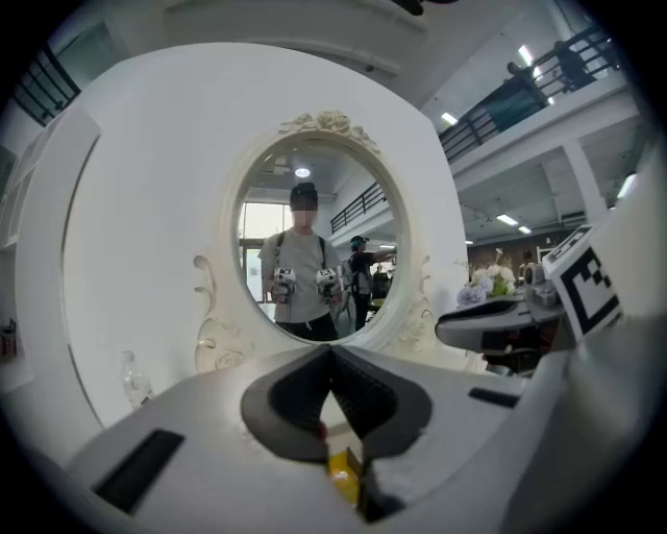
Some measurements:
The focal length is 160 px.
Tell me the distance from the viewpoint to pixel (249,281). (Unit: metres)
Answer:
0.322 meters
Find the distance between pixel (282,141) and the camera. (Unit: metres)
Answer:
0.334 meters
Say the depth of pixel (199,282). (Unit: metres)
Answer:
0.259 meters
